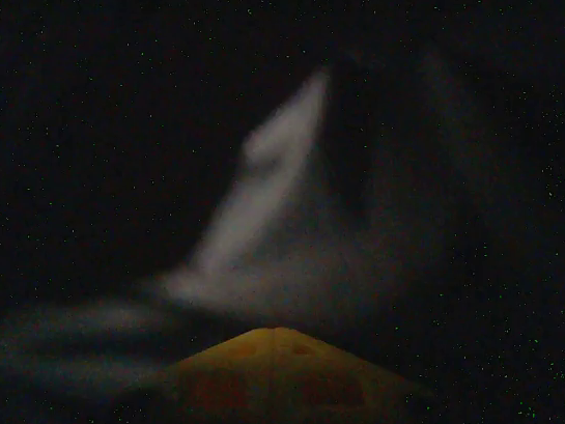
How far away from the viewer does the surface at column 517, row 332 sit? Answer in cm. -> Maybe 10.2 cm.
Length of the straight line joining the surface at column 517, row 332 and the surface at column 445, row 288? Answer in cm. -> It comes to 1.9 cm.
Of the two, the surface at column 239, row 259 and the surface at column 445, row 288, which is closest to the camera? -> the surface at column 445, row 288
